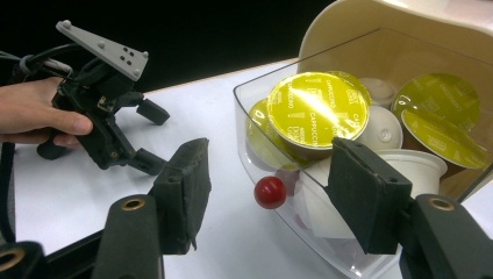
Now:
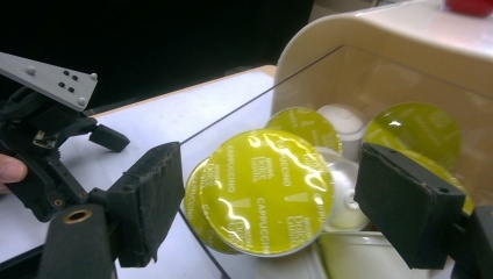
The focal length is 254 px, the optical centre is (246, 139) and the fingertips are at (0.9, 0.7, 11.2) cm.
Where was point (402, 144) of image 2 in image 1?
[427, 109]
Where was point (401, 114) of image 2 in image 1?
[428, 83]
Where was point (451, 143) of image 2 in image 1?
[471, 109]
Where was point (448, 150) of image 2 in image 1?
[468, 115]
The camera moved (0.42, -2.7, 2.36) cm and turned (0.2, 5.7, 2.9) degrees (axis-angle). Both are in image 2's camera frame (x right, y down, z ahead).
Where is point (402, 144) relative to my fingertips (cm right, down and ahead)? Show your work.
Match in image 1: (427, 109)
Lens distortion: small
Corrected for the turn = (427, 109) rotated by (-0.2, -5.7, -2.9) degrees = (390, 104)
Shift in y = 104 - 144 = -40 px
Pixels from centre = 104 - 139 = -35 px
Depth = (focal length * move down - pixels from centre * move ahead) / shift = (254 * (-2.7) - (-35) * 2.36) / (-40) = (-685.8 - (-82.6)) / (-40) = -603.2 / (-40) = 15.1 cm
Right of the camera = (x - centre x) * depth / focal length = (402 - 246) * 15.1 / 254 = 9.3 cm
Down from the camera = (y - centre y) * depth / focal length = (144 - 139) * 15.1 / 254 = 0.3 cm
Offset = (right, down, depth) - fingertips = (9.3, 0.3, 15.1) - (0.9, 0.7, 11.2) = (8.4, -0.4, 3.9) cm
Is that point where the fingertips would close? no
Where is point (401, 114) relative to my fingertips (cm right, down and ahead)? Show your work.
Match in image 1: (428, 83)
Lens distortion: small
Corrected for the turn = (428, 83) rotated by (-0.2, -5.7, -2.9) degrees = (389, 79)
Shift in y = 79 - 114 = -35 px
Pixels from centre = 79 - 139 = -60 px
Depth = (focal length * move down - pixels from centre * move ahead) / shift = (254 * (-2.7) - (-60) * 2.36) / (-35) = (-685.8 - (-141.6)) / (-35) = -544.2 / (-35) = 15.5 cm
Right of the camera = (x - centre x) * depth / focal length = (401 - 246) * 15.5 / 254 = 9.5 cm
Down from the camera = (y - centre y) * depth / focal length = (114 - 139) * 15.5 / 254 = -1.5 cm
Offset = (right, down, depth) - fingertips = (9.5, -1.5, 15.5) - (0.9, 0.7, 11.2) = (8.6, -2.2, 4.3) cm
Is that point where the fingertips would close? no
